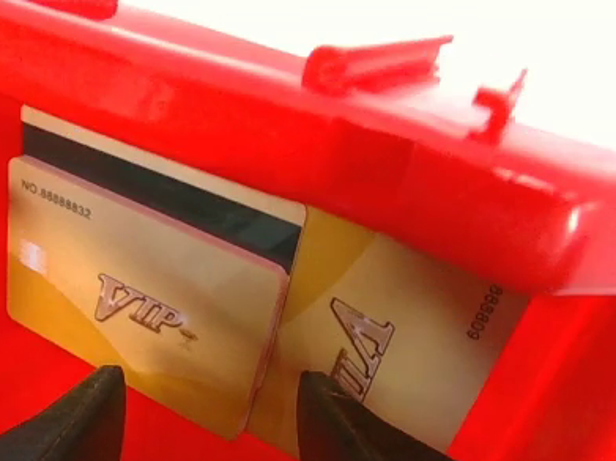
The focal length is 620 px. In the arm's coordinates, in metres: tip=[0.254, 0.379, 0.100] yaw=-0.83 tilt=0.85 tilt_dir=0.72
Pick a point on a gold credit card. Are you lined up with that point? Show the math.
Gold credit card: at (408, 331)
Going straight down, the gripper lands at: (209, 376)
Error right in the image ≈ 0.043 m
Error up in the image ≈ 0.014 m
Image right, in the arm's axes = (cos(yaw), sin(yaw)) = (cos(-0.83), sin(-0.83)) = (0.675, -0.738)
Image up, in the arm's axes = (-sin(yaw), cos(yaw)) = (0.738, 0.675)
Move = error right × image right + error up × image up = 0.043 × (0.675, -0.738) + 0.014 × (0.738, 0.675) = (0.039, -0.022) m
Target = tip + move = (0.254, 0.379) + (0.039, -0.022) = (0.293, 0.357) m
Length of the move = √(0.039² + (-0.022)²) = 0.045 m
Lined up (within 0.02 m)? 0.045 ≥ 0.02, so no
